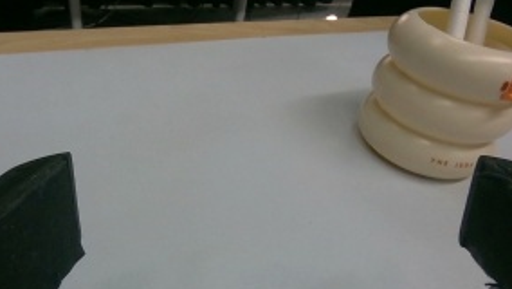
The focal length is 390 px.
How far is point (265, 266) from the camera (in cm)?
20.9
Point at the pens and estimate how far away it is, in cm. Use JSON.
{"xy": [460, 9], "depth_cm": 28.3}
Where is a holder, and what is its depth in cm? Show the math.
Location: (449, 105)
Edges: (409, 171), (473, 43)
Size in the image = √((473 - 409)² + (171 - 43)²) = 143 px
True size ≈ 9.3 cm
Depth = focal length · true size / size in the image = 390 · 9.3 / 143 = 25.4 cm
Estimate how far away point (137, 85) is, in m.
0.337
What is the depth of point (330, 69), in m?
0.415
